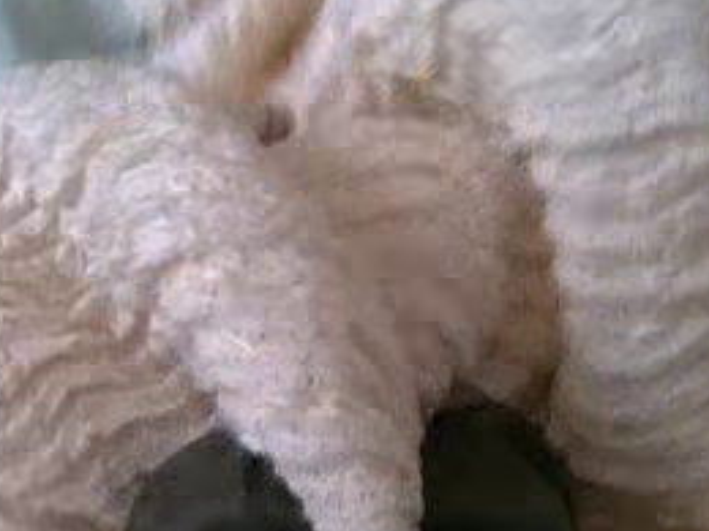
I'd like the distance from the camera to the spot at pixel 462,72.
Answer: about 9.6 cm
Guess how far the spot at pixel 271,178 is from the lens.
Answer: about 8.7 cm
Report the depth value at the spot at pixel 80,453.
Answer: about 8.3 cm
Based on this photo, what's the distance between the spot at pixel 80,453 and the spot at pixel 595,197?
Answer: about 4.4 cm
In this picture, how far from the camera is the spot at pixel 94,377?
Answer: about 8.4 cm
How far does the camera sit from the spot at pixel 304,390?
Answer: about 7.2 cm
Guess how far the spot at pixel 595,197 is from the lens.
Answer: about 8.6 cm
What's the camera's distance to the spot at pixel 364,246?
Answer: about 9.1 cm
